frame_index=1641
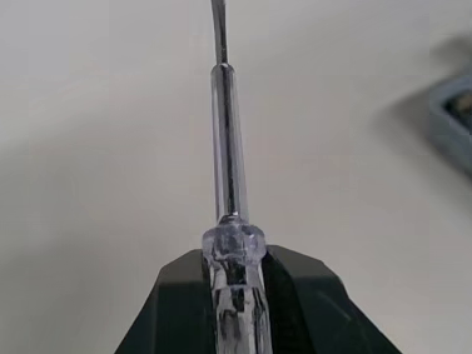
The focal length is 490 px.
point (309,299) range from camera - 7 cm
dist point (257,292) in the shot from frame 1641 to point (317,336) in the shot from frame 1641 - 2 cm
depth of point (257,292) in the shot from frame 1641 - 8 cm
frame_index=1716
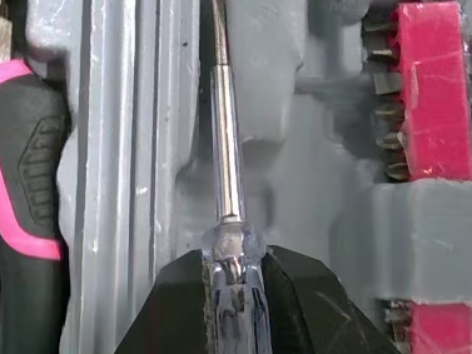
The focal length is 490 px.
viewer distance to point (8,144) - 10 cm
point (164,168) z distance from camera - 11 cm
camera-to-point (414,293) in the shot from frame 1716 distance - 12 cm
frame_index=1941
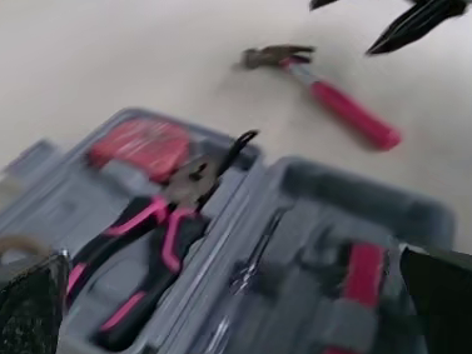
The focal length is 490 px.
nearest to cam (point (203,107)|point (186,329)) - Point (186,329)
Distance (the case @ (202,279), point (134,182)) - 9 cm
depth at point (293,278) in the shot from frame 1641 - 8 cm
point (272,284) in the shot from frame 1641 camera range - 9 cm
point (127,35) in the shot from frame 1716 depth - 11 cm
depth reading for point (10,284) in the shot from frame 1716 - 10 cm
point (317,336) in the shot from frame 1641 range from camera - 7 cm
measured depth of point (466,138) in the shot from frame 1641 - 27 cm
